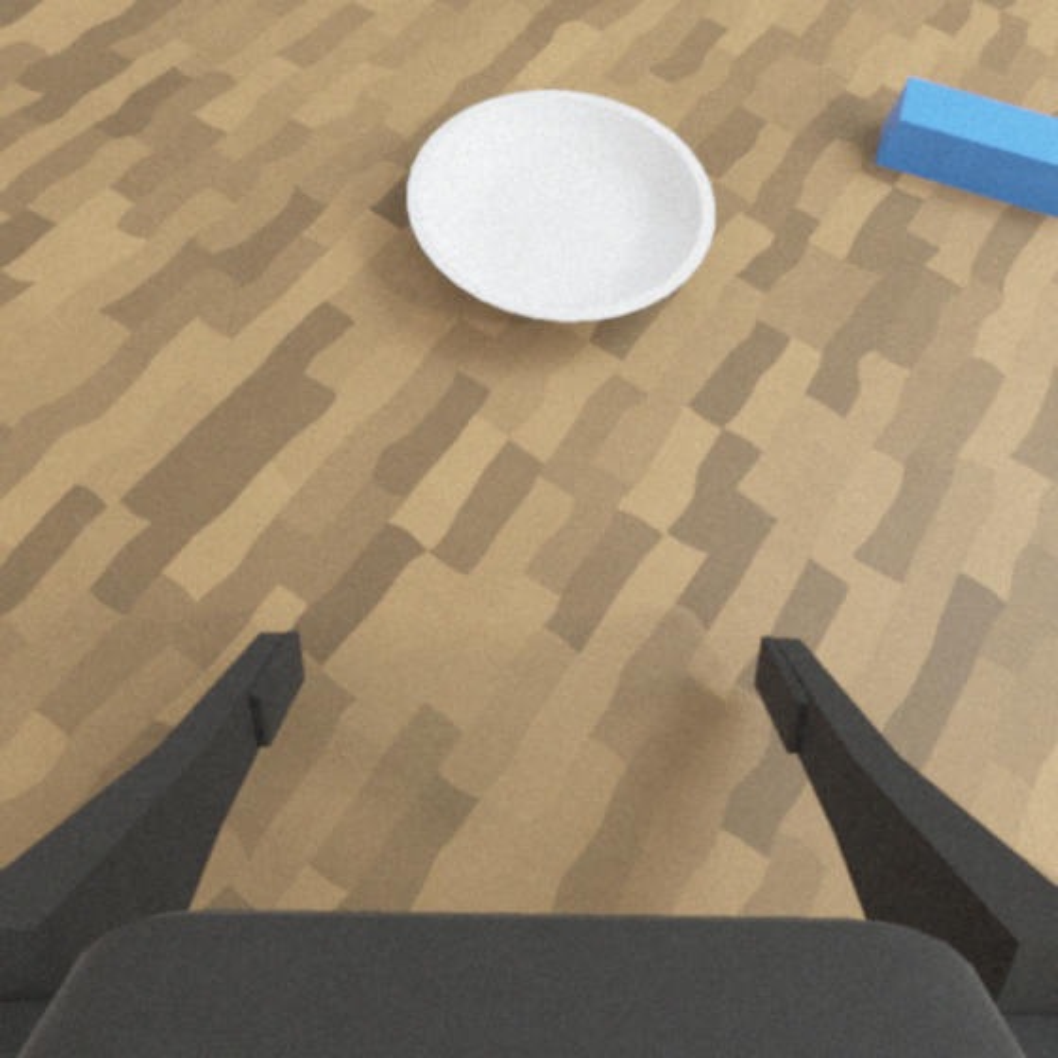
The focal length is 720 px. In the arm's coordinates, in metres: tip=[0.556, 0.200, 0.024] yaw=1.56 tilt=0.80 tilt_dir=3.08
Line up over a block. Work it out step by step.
Block: at (973, 146)
Where the gripper would land if lowered straight down: (527, 666)
Gap right in the image ≈ 0.123 m
Gap up in the image ≈ 0.146 m
Image right, in the arm's axes = (cos(yaw), sin(yaw)) = (cos(1.56), sin(1.56)) = (0.011, 1.000)
Image up, in the arm's axes = (-sin(yaw), cos(yaw)) = (-1.000, 0.011)
Move = gap right * image right + gap up * image up = 0.123 * (0.011, 1.000) + 0.146 * (-1.000, 0.011) = (-0.145, 0.125) m
Target = tip + move = (0.556, 0.200) + (-0.145, 0.125) = (0.411, 0.325) m
Distance to move = sqrt((-0.145)^2 + 0.125^2) = 0.191 m
Lined up before the move (within 0.02 m)? 0.191 >= 0.02, so no
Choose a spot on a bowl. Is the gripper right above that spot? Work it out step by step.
Bowl: at (560, 204)
Where the gripper would land if lowered straight down: (527, 666)
Gap right in the image ≈ 0.008 m
Gap up in the image ≈ 0.126 m
Image right, in the arm's axes = (cos(yaw), sin(yaw)) = (cos(1.56), sin(1.56)) = (0.011, 1.000)
Image up, in the arm's axes = (-sin(yaw), cos(yaw)) = (-1.000, 0.011)
Move = gap right * image right + gap up * image up = 0.008 * (0.011, 1.000) + 0.126 * (-1.000, 0.011) = (-0.126, 0.009) m
Target = tip + move = (0.556, 0.200) + (-0.126, 0.009) = (0.430, 0.209) m
Distance to move = sqrt((-0.126)^2 + 0.009^2) = 0.126 m
Lined up (within 0.02 m)? 0.126 >= 0.02, so no
